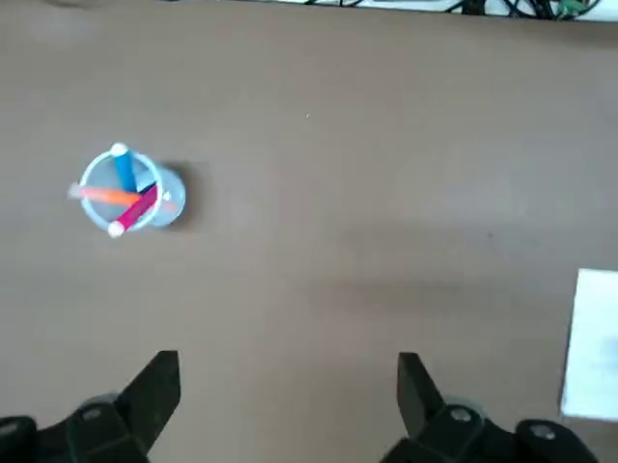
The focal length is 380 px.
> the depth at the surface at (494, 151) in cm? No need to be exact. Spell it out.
Fifty-two centimetres
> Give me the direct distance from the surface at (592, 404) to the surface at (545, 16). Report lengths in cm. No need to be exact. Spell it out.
Fifty-five centimetres
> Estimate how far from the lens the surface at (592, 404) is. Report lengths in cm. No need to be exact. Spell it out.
Fifty-four centimetres
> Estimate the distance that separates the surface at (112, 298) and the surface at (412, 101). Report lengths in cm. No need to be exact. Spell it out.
Fifty centimetres
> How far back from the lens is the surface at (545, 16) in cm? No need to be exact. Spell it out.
Fifty-one centimetres
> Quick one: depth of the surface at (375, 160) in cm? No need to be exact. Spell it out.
Fifty-two centimetres
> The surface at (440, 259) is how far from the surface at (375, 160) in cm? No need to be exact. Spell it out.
Seventeen centimetres
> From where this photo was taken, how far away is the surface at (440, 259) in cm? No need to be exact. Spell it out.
Fifty-three centimetres
